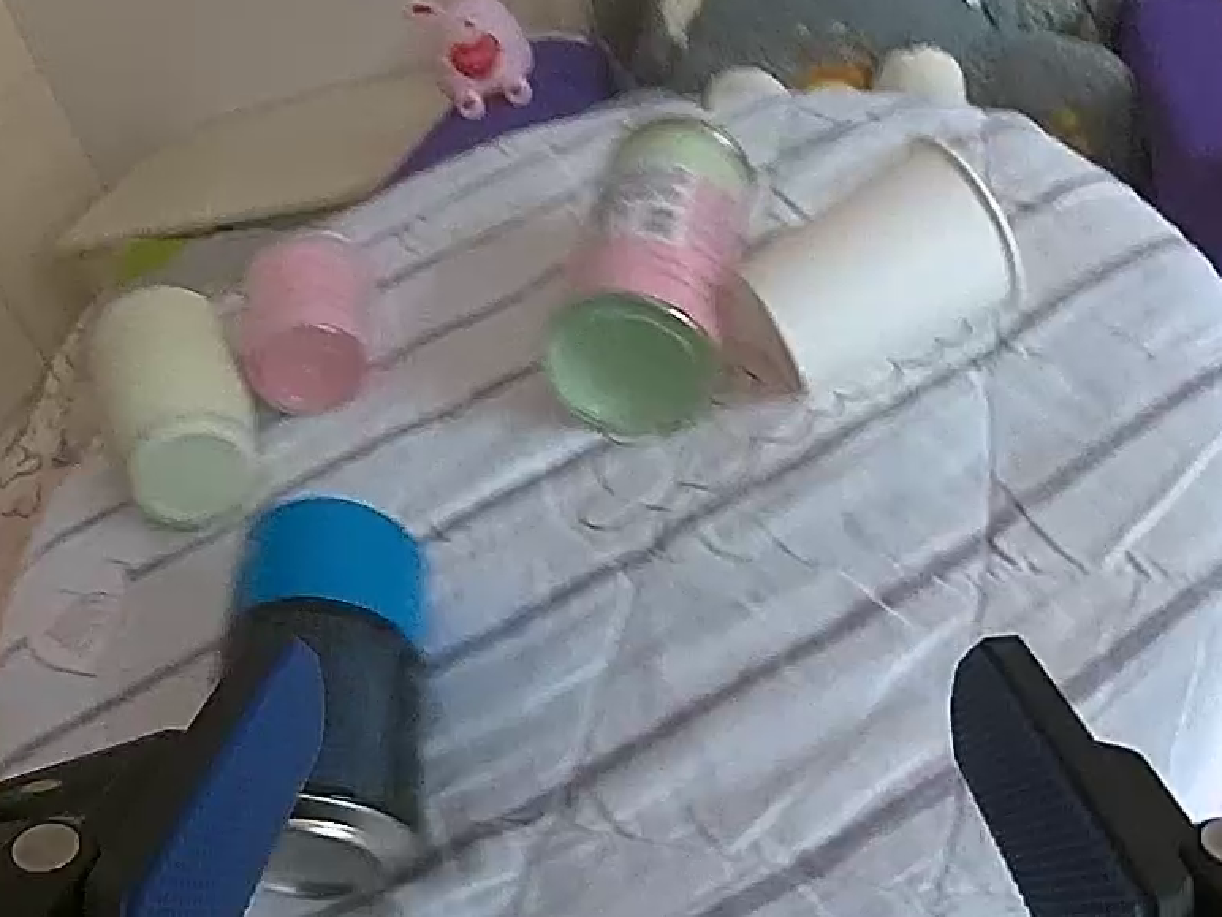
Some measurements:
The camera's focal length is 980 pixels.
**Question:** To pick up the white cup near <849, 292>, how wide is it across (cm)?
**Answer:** Somewhere near 5.9 centimetres.

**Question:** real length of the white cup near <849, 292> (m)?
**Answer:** Probably 0.104 metres.

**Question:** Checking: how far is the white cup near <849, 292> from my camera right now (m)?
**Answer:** Roughly 0.329 metres.

